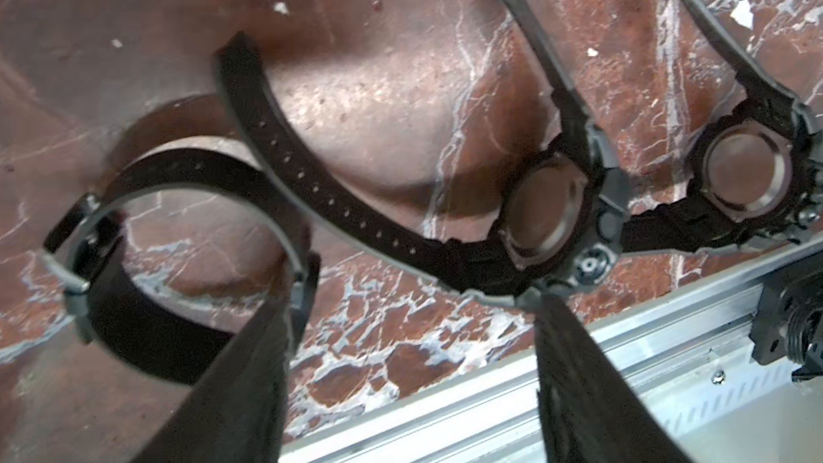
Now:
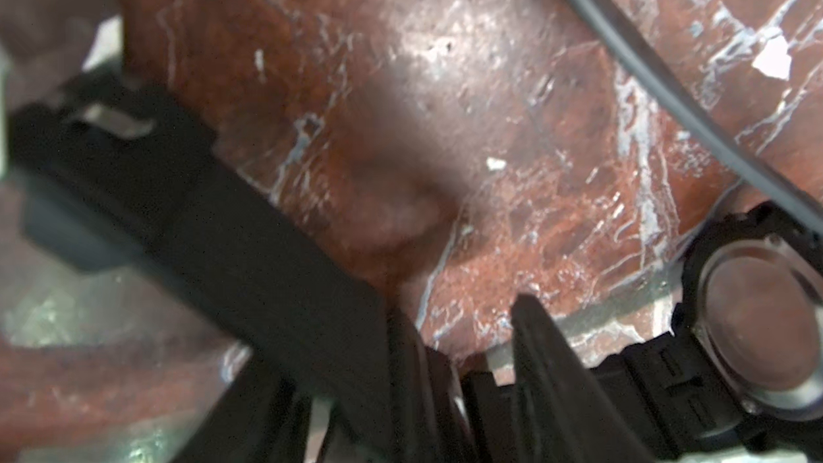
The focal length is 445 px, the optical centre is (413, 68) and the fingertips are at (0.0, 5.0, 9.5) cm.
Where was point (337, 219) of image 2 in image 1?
[512, 71]
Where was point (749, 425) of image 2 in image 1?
[738, 229]
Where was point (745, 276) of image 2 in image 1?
[731, 148]
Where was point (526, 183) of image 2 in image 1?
[606, 69]
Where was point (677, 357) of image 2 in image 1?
[691, 207]
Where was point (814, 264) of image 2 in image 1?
[770, 126]
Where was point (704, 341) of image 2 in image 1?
[708, 195]
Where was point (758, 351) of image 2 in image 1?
[741, 188]
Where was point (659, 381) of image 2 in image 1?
[681, 219]
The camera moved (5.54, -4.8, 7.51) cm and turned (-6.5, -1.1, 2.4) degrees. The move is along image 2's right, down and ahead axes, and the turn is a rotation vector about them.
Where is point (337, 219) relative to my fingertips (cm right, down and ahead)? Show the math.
Same point in image 1: (512, 71)
Lens distortion: small
Without the rotation = (512, 71) rotated by (6.5, 1.1, -2.4) degrees = (521, 16)
Parallax in y = 16 - 219 = -203 px
Pixels from centre = 16 - 68 = -52 px
Depth = (focal length * move down - pixels from centre * move ahead) / parallax = (445 * (-4.8) - (-52) * 7.51) / (-203) = (-2136 - (-390.52)) / (-203) = -1745.48 / (-203) = 8.6 cm
Right of the camera = (x - centre x) * depth / focal length = (337 - 413) * 8.6 / 445 = -1.5 cm
Down from the camera = (y - centre y) * depth / focal length = (219 - 68) * 8.6 / 445 = 2.9 cm
From the fingertips = (right, down, depth) - fingertips = (-1.5, 2.9, 8.6) - (0.0, 5.0, 9.5) = (-1.5, -2.1, -0.9) cm
Is that point where the fingertips would close? no
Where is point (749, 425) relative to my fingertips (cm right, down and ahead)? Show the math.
Same point in image 1: (738, 229)
Lens distortion: small
Without the rotation = (738, 229) rotated by (6.5, 1.1, -2.4) degrees = (746, 162)
Parallax in y = 162 - 425 = -263 px
Pixels from centre = 162 - 68 = 94 px
Depth = (focal length * move down - pixels from centre * move ahead) / parallax = (445 * (-4.8) - 94 * 7.51) / (-263) = (-2136 - 705.94) / (-263) = -2841.94 / (-263) = 10.8 cm
Right of the camera ~ 8.2 cm
Down from the camera ~ 8.2 cm
From the fingertips = (right, down, depth) - fingertips = (8.2, 8.2, 10.8) - (0.0, 5.0, 9.5) = (8.2, 3.2, 1.3) cm
Is that point where the fingertips would close? no
